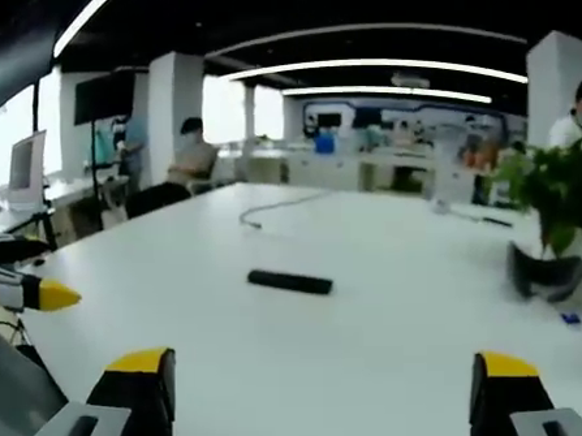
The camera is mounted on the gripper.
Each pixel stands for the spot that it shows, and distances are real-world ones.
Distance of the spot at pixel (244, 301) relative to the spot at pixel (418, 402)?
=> 0.296 m
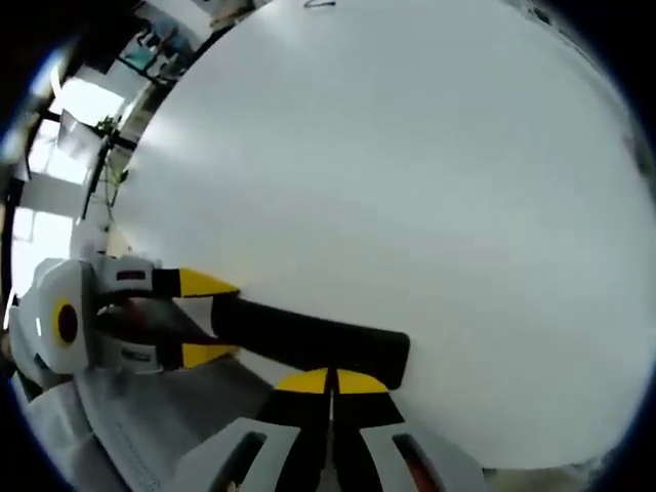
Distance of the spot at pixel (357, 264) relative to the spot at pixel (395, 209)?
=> 0.044 m
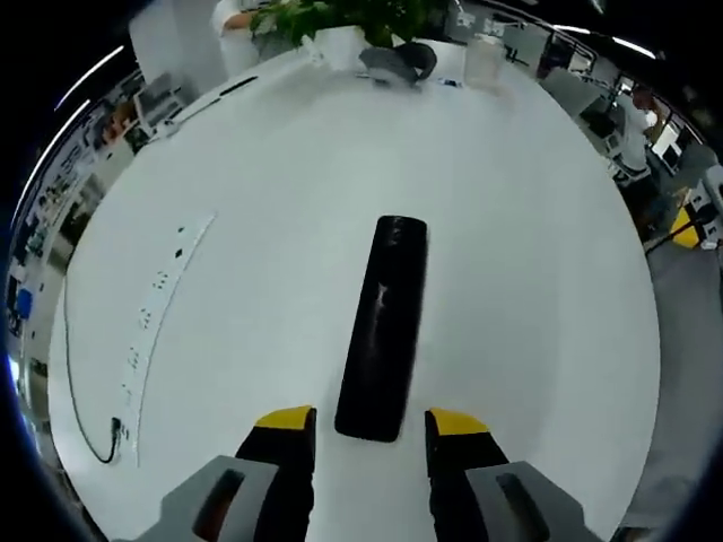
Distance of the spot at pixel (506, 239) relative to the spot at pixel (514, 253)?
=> 0.014 m
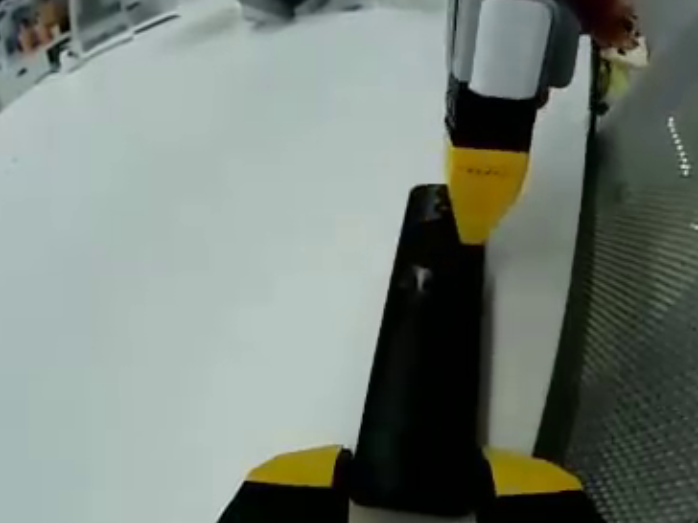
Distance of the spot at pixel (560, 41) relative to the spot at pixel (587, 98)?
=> 0.241 m
